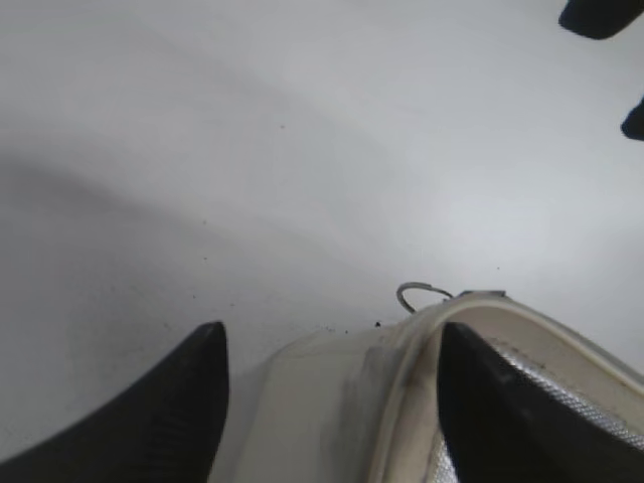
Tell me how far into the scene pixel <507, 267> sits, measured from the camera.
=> About 32 cm.
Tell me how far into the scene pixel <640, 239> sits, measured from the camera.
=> About 36 cm.
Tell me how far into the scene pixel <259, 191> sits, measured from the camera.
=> About 28 cm.
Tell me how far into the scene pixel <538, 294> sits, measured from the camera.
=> About 32 cm.
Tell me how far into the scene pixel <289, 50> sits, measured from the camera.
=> About 31 cm.
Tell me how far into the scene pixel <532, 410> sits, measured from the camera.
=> About 8 cm.
